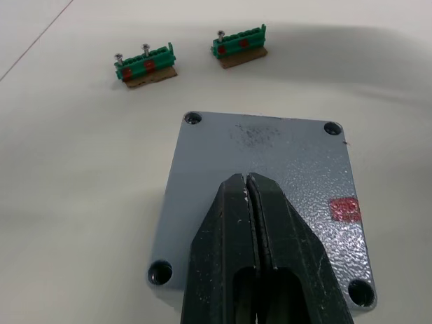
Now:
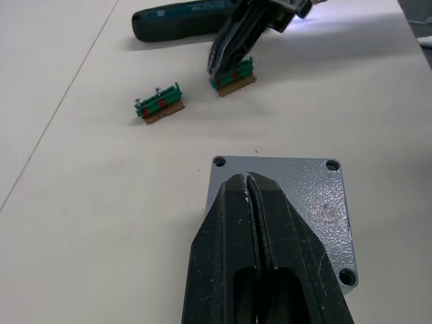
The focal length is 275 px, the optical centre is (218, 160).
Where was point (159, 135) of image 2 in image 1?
[142, 103]
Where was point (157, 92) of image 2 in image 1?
[145, 51]
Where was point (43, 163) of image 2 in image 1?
out of view
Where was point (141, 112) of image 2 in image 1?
[122, 73]
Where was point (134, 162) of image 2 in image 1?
[106, 132]
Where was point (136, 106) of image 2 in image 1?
[117, 64]
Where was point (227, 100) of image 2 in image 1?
[230, 73]
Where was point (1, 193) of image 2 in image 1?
out of view
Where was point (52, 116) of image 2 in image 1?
[8, 68]
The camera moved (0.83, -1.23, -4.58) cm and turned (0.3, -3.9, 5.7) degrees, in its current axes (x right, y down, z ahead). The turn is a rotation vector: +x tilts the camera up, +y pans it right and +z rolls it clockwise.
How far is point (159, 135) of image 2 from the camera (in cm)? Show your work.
Match in image 1: (142, 103)
Lens distortion: small
With the camera's turn undone = (142, 103) rotated by (-0.3, 3.9, -5.7) degrees = (157, 112)
Shift in y = 112 − 135 = -23 px
Pixels from centre = 112 − 160 = -48 px
Depth = (focal length × move down − pixels from centre × move ahead) ÷ shift = (275 × (-1.23) − (-48) × (-4.58)) ÷ (-23) = (-338.25 − 219.84) ÷ (-23) = -558.09 ÷ (-23) = 24.3 cm
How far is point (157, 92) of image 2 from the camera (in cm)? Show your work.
Match in image 1: (145, 51)
Lens distortion: small
With the camera's turn undone = (145, 51) rotated by (-0.3, 3.9, -5.7) degrees = (155, 61)
Shift in y = 61 − 92 = -31 px
Pixels from centre = 61 − 160 = -99 px
Depth = (focal length × move down − pixels from centre × move ahead) ÷ shift = (275 × (-1.23) − (-99) × (-4.58)) ÷ (-31) = (-338.25 − 453.42) ÷ (-31) = -791.67 ÷ (-31) = 25.5 cm
